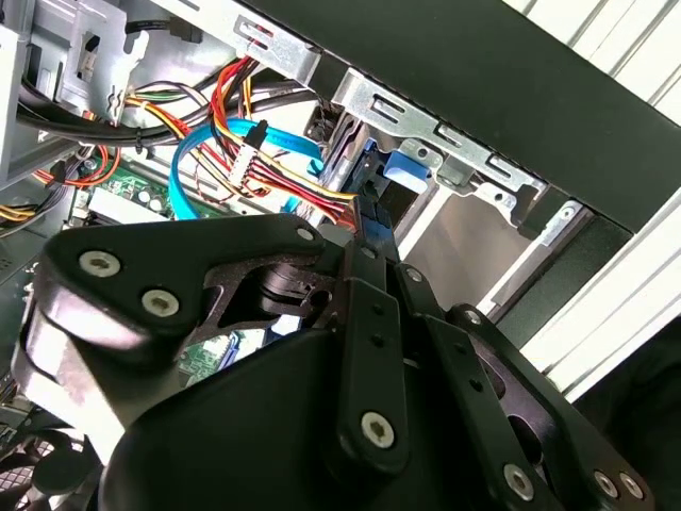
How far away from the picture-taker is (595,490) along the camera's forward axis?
7.7 centimetres

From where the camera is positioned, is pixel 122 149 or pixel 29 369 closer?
pixel 29 369

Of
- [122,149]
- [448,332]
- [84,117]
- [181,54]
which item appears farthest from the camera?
[122,149]

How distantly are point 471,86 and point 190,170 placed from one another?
0.794 ft

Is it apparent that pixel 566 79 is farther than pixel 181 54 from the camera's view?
No

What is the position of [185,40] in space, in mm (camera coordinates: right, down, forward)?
(-102, -141, 278)

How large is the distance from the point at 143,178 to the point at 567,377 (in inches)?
17.41

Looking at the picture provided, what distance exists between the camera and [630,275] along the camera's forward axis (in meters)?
0.372

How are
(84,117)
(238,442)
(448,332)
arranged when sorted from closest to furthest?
(238,442) < (448,332) < (84,117)

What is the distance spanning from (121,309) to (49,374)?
23 millimetres

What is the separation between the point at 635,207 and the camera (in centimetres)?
15.1

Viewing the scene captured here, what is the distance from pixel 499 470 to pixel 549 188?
0.115m

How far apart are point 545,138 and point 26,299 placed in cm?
38.2

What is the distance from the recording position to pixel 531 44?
0.125m

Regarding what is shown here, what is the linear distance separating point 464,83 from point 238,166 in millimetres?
82

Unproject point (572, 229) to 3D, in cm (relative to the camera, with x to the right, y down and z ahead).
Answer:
(8.9, -0.9, 15.9)

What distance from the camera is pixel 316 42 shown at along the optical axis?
0.126m

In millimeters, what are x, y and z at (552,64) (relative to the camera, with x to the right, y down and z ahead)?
(66, -58, 128)

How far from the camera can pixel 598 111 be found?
0.135 meters

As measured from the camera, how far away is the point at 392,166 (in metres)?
0.156

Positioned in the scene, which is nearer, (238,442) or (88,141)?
(238,442)

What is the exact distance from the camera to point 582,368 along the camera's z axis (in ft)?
1.402

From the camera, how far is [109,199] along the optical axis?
1.042 ft
